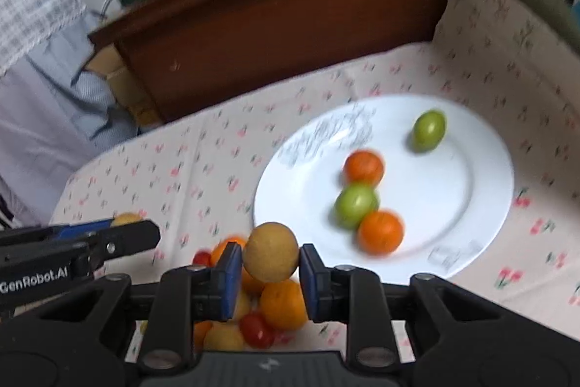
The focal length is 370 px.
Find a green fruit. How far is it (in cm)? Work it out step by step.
Pixel: (359, 199)
Endpoints: (336, 220), (373, 188)
Span in the image = sqrt((373 - 336)^2 + (220 - 188)^2) = 49 px
Physical span ≈ 3.5 cm
Distance from the camera = focal length * physical span / span in the image = 370 * 3.5 / 49 = 26.4 cm
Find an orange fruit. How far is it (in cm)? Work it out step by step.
Pixel: (380, 233)
Endpoints: (370, 254), (391, 212)
Span in the image = sqrt((391 - 370)^2 + (254 - 212)^2) = 47 px
Physical span ≈ 3.0 cm
Distance from the camera = focal length * physical span / span in the image = 370 * 3.0 / 47 = 23.6 cm
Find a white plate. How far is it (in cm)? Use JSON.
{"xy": [451, 195], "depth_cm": 24.3}
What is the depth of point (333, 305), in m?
0.097
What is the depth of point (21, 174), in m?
0.642
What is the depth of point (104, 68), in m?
0.663
